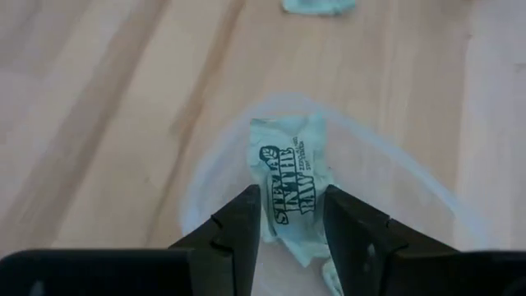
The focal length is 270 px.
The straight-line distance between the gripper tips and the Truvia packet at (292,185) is 0.6 cm.
